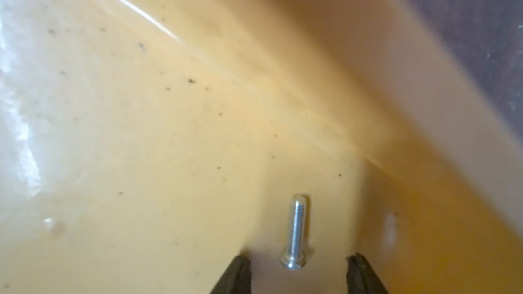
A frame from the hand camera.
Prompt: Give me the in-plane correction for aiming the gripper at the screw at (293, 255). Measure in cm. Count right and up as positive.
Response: [-0.1, +0.4]

